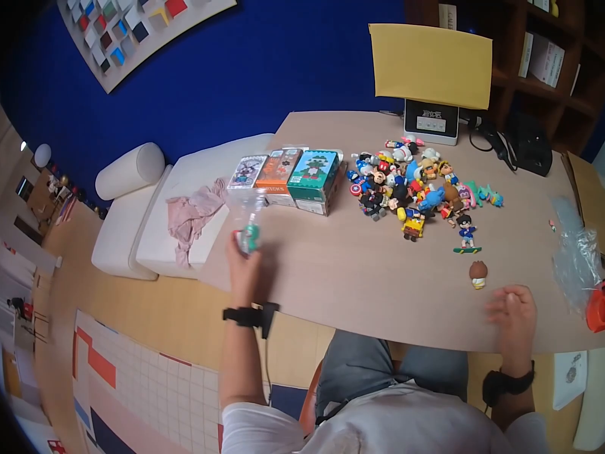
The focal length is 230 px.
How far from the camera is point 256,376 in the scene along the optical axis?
348 mm

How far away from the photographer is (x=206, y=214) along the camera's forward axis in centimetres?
114.6

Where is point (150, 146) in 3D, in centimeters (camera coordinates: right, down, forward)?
(-121.3, -63.4, 146.6)

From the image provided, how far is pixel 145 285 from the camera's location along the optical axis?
1.455 metres

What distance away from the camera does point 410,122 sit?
1.734ft

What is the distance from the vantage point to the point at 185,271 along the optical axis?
114.0cm

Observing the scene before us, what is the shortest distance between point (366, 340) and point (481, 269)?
1.175 ft

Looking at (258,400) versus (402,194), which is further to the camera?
(402,194)

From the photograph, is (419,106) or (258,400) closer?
(258,400)

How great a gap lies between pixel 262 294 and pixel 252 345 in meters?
0.113

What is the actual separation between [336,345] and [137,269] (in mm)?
1530

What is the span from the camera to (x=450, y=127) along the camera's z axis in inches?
19.22

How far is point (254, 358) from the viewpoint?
367 millimetres

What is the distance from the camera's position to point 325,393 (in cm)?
46.5

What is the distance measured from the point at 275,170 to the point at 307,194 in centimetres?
10.2

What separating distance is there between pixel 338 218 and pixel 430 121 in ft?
1.217

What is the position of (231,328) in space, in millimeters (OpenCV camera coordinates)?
(-127, 176, 367)

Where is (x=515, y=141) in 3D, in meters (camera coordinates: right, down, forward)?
(0.567, -0.245, 0.394)

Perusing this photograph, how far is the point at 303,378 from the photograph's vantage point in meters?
0.938

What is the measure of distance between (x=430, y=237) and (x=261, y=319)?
1.216 feet
